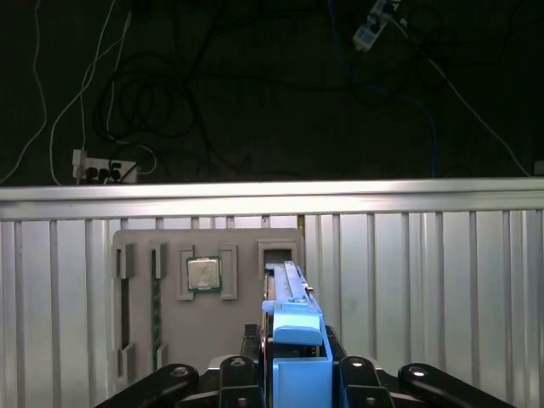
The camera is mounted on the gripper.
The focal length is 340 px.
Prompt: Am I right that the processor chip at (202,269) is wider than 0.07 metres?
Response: no

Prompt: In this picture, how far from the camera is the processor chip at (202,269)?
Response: Estimated at 14.1 inches.

